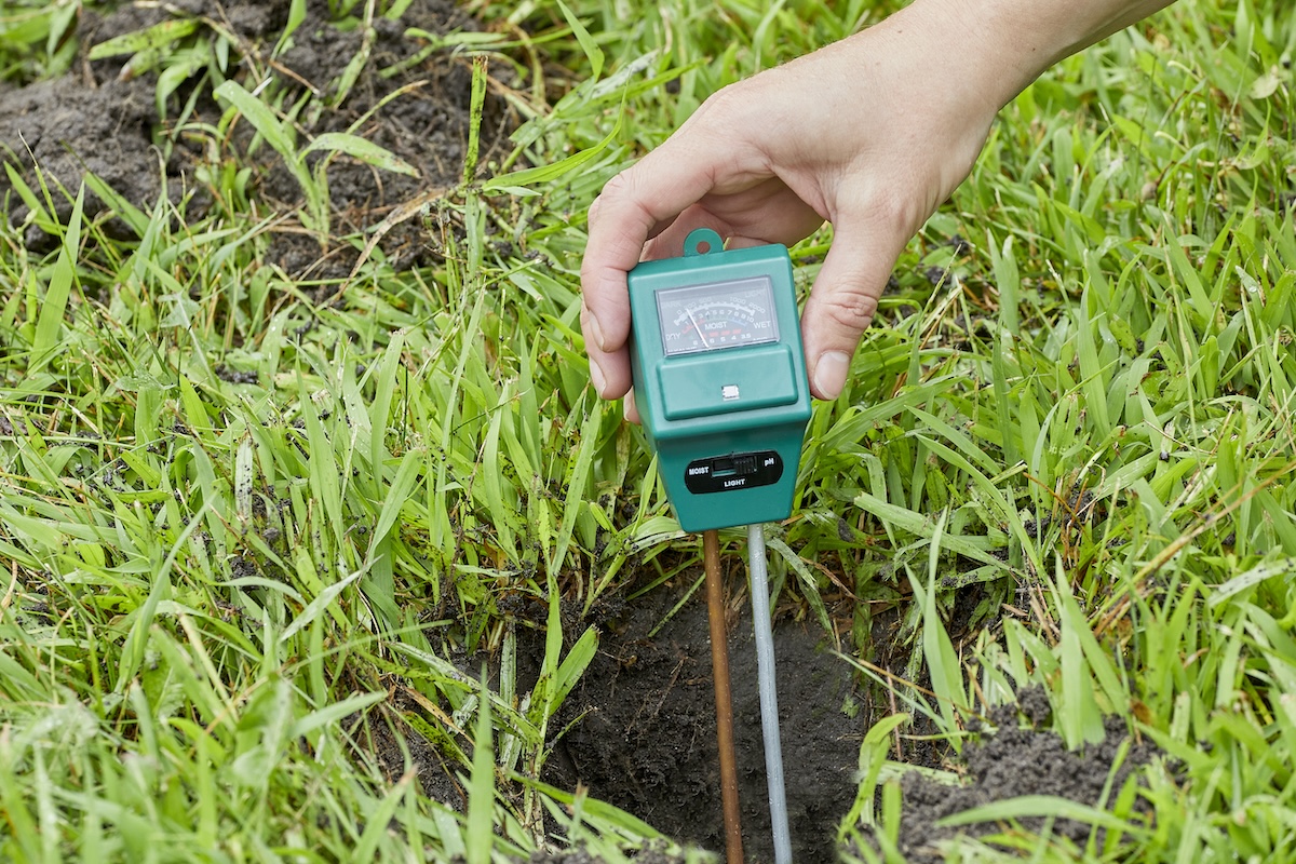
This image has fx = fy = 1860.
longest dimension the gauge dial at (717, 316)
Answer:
3.8 cm.
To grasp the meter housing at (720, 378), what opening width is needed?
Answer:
Something like 5.7 cm.
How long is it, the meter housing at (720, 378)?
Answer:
About 9.9 cm.
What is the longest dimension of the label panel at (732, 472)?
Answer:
Somewhere around 3.3 cm.
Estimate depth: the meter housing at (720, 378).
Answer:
About 61.2 cm.
